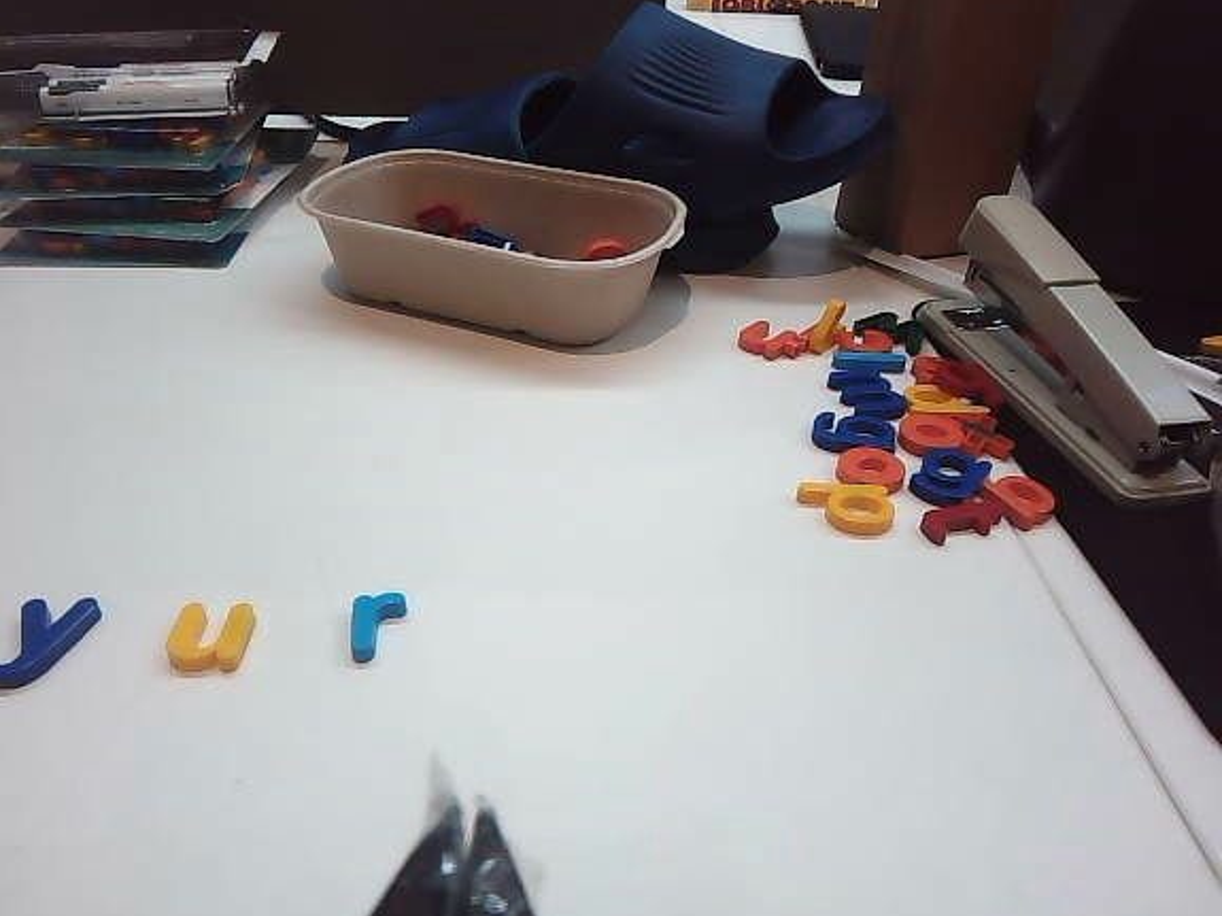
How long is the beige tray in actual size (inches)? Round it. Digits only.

7

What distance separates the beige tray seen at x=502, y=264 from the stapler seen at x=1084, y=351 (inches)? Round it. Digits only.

9

